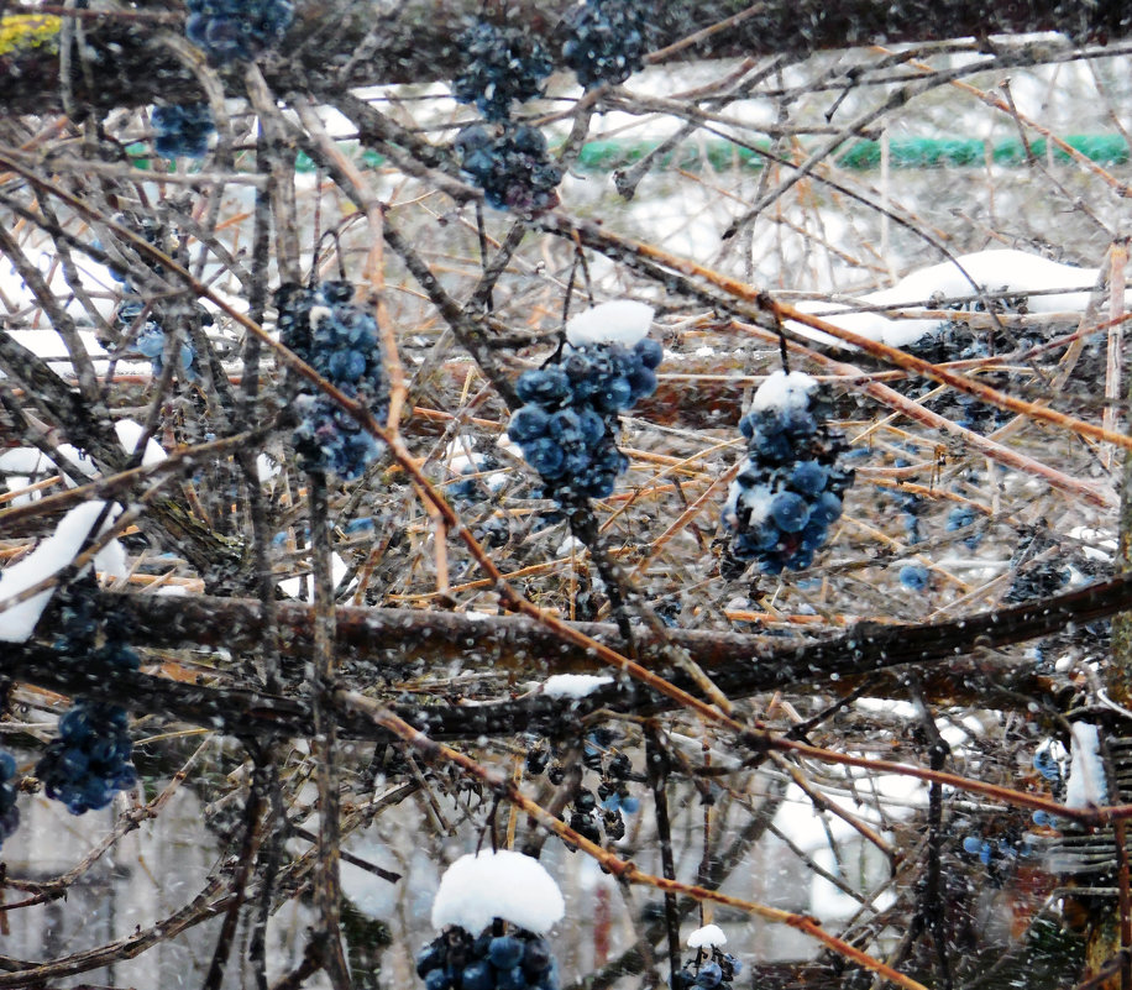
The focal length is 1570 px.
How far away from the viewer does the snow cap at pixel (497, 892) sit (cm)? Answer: About 75.7 centimetres from the camera.
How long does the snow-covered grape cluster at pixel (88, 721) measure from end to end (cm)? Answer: Roughly 12.1 centimetres.
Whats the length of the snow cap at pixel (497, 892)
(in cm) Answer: It comes to about 6.1 centimetres.
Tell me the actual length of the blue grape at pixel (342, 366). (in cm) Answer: Looks like 9.3 centimetres.
